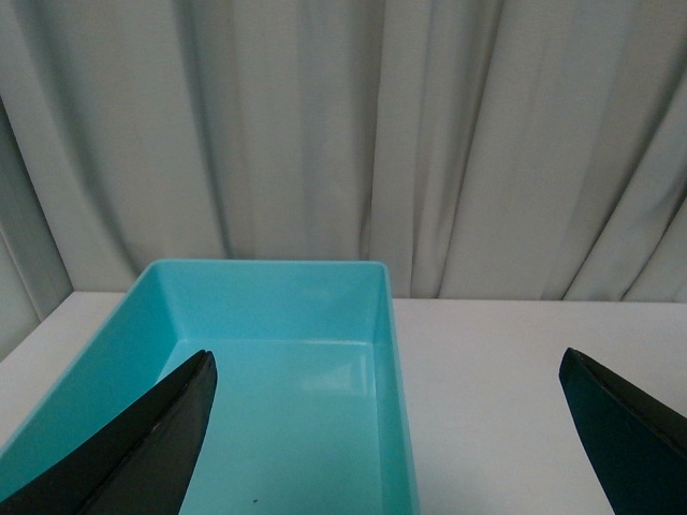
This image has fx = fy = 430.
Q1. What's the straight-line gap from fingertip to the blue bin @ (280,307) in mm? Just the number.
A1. 358

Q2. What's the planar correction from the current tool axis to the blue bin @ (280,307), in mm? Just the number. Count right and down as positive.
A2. (-74, 196)

